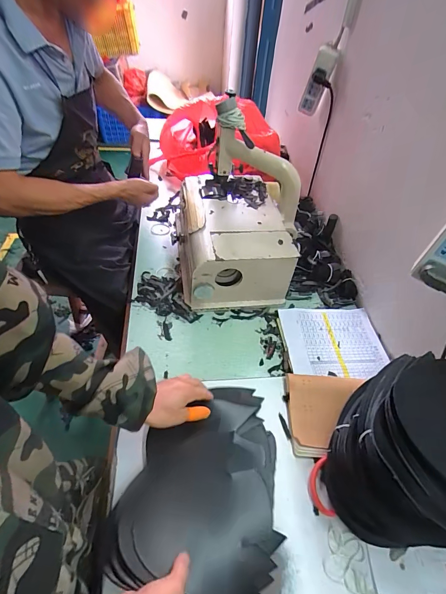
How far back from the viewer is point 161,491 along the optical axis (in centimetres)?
44.6

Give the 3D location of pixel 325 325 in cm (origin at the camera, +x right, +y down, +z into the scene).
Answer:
(22.8, 6.4, 70.7)

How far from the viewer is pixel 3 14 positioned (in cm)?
47.5

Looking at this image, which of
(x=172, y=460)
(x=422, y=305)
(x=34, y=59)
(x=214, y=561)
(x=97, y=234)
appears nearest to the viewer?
(x=214, y=561)

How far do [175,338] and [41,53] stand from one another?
0.551 meters

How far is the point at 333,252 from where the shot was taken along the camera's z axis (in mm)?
875

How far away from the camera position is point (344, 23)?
77.5 centimetres

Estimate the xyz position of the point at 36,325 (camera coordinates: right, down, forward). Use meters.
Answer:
(-0.206, 0.031, 0.351)

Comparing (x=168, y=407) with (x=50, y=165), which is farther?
(x=50, y=165)

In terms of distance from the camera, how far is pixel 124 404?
0.424m

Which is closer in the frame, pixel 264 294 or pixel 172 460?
pixel 172 460

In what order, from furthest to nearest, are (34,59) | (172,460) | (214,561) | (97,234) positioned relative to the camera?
(97,234) → (34,59) → (172,460) → (214,561)

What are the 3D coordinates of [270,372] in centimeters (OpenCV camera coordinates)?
(9.5, 14.8, 62.8)

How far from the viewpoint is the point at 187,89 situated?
94.86 inches

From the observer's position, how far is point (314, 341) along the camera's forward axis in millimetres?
681

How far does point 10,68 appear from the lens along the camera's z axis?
0.506 m

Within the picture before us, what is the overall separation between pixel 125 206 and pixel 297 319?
1.833ft

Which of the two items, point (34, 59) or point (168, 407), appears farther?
point (34, 59)

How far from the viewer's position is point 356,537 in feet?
1.494

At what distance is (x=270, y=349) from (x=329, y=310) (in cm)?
18.7

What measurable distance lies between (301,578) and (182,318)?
18.32 inches

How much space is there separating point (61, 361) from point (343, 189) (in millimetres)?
884

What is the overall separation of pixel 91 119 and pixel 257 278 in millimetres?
499
